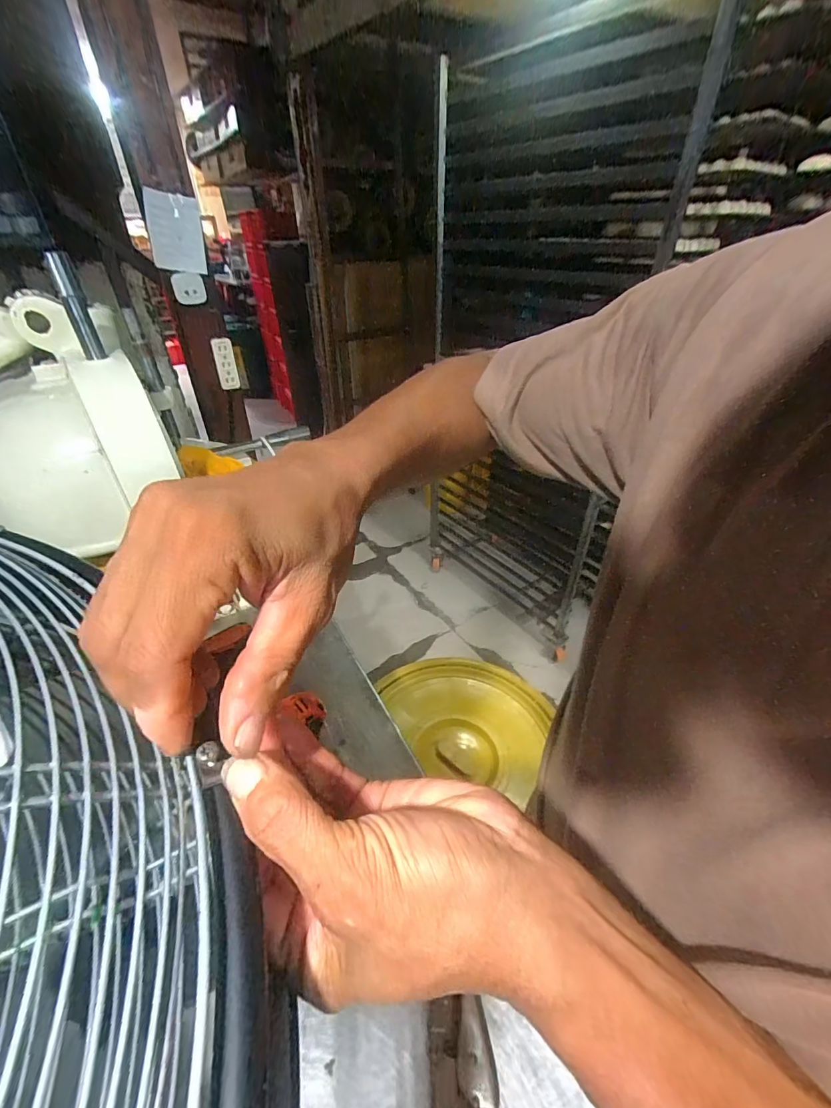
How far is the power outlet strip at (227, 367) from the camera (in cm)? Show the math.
Edges: (220, 337), (232, 390)
Physical size ~ 12.6 cm
Size in pixels = sqrt((232 - 220)**2 + (390 - 337)**2) = 54 px
Focal length ~ 430 px
Distance from the camera = focal length * physical size / size in pixels = 430 * 12.6 / 54 = 100.3 cm
